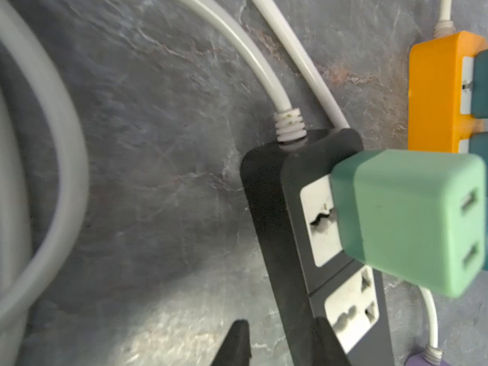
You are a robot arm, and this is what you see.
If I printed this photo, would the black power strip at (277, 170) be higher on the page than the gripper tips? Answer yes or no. Yes.
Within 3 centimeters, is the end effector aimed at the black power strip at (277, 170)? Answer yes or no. no
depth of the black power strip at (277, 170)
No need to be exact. Maybe 10 centimeters.
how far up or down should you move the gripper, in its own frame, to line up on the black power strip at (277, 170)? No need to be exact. You'd move 5 centimeters up.
